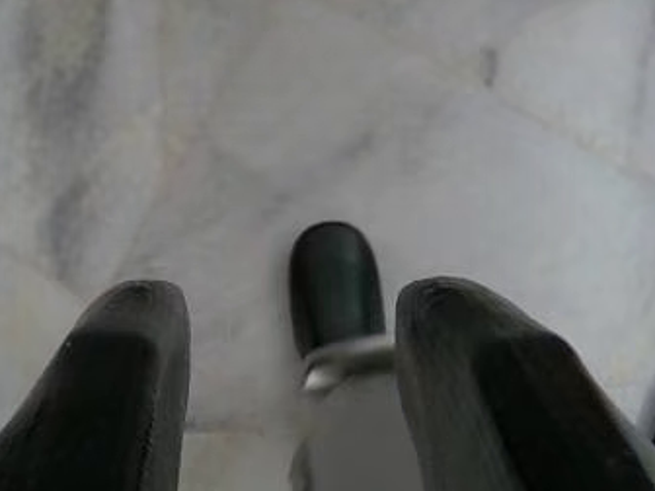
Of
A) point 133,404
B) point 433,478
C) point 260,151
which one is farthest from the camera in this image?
point 260,151

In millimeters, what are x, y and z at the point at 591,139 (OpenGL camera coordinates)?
(213, 85, -674)

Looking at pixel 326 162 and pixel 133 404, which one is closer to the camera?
pixel 133 404

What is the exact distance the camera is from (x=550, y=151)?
0.671 m

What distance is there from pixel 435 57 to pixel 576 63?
11.5 cm

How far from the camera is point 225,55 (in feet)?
2.152

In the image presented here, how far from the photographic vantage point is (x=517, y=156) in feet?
2.194

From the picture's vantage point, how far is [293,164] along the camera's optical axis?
0.656m

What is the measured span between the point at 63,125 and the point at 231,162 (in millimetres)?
144

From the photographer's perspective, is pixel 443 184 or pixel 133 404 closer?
pixel 133 404

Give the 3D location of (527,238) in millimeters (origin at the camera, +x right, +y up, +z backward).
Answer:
(160, 4, -664)

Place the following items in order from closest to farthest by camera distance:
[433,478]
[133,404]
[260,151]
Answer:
[133,404] → [433,478] → [260,151]

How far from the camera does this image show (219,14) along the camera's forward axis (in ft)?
2.156

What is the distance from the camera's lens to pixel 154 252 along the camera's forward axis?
64.5cm

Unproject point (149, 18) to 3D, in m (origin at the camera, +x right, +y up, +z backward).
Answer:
(-0.149, 0.189, -0.653)

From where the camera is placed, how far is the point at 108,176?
2.113 feet

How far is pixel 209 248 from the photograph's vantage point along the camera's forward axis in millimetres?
648

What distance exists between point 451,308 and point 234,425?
1.901 ft

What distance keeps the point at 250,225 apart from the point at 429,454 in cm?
57.0

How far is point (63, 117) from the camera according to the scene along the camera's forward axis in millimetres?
644

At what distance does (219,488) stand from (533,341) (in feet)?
1.982

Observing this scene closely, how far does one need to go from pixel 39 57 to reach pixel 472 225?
38.4cm

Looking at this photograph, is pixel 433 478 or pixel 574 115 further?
pixel 574 115
